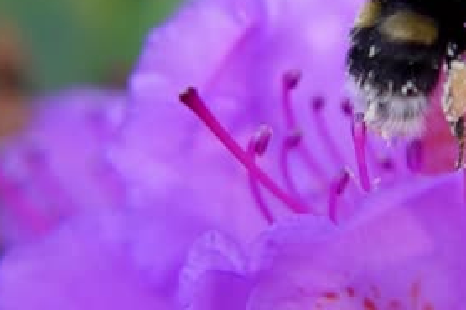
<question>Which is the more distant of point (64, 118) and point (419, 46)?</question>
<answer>Point (64, 118).</answer>
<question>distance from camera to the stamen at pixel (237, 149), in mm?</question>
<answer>175 millimetres.</answer>
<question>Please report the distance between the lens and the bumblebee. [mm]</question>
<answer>175 millimetres.</answer>
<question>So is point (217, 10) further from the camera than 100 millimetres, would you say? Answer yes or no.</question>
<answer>Yes.</answer>
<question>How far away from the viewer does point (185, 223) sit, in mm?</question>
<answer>183 millimetres.</answer>
